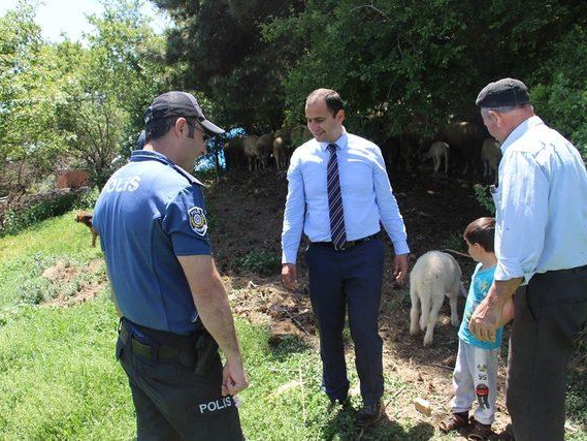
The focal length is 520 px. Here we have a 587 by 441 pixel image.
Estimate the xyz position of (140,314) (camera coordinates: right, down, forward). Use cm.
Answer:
(-71, 44, 242)

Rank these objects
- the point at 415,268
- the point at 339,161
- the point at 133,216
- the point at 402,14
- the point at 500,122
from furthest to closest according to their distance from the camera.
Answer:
the point at 402,14
the point at 415,268
the point at 339,161
the point at 500,122
the point at 133,216

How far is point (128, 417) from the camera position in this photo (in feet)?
13.9

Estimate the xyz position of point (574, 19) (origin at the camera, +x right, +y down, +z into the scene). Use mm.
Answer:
(3455, -2477, 6401)

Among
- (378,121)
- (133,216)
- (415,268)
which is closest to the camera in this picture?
(133,216)

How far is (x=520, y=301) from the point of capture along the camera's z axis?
8.91 ft

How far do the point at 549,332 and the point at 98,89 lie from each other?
20.9m

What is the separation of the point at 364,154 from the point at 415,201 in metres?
6.60

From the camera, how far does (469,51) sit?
23.9 feet

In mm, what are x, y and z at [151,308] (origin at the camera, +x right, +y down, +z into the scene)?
(-650, 401, 2369)

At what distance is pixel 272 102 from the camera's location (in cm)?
1090

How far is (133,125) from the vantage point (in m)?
17.5

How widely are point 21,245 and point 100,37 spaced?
464 inches

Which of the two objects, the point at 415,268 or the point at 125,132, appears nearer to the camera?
the point at 415,268

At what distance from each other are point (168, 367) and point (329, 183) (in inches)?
70.1

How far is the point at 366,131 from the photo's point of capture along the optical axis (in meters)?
8.50

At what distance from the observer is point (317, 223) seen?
3.72 metres

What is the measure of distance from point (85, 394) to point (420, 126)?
20.3 ft

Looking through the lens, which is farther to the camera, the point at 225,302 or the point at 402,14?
the point at 402,14

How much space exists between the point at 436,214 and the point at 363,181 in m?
6.08

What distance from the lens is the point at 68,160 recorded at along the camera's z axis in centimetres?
2363

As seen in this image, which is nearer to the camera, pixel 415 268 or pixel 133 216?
pixel 133 216

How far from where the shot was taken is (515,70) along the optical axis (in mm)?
7150
